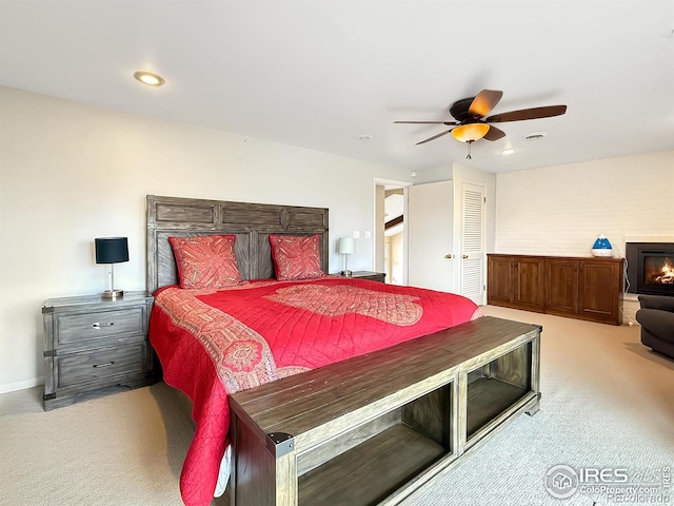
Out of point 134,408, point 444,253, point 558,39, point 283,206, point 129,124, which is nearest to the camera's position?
point 558,39

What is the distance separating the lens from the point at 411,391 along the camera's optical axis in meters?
1.44

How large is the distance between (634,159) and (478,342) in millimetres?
4447

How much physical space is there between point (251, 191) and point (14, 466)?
9.31 feet

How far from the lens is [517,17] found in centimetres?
171

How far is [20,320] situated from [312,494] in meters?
2.77

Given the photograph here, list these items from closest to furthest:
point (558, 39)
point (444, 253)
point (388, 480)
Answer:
point (388, 480) → point (558, 39) → point (444, 253)

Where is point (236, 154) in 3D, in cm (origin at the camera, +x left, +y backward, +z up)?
(114, -362, 111)

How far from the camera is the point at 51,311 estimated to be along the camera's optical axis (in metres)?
2.29

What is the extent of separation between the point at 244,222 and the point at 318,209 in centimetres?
103

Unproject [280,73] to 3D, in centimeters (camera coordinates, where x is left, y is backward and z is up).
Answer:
(40, -229, 129)

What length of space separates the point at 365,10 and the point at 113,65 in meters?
1.77

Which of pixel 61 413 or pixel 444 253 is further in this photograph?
pixel 444 253

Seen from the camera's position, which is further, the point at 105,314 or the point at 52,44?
the point at 105,314

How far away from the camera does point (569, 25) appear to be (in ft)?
5.83

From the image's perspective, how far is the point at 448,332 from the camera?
2186mm

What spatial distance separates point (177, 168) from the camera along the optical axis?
3254 millimetres

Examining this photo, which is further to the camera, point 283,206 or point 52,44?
point 283,206

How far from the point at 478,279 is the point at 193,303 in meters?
4.77

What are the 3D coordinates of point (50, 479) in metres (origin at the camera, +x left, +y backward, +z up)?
(1.44, -1.61, -1.14)

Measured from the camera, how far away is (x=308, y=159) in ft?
13.8

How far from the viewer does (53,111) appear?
2.67 meters

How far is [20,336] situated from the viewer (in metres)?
2.59
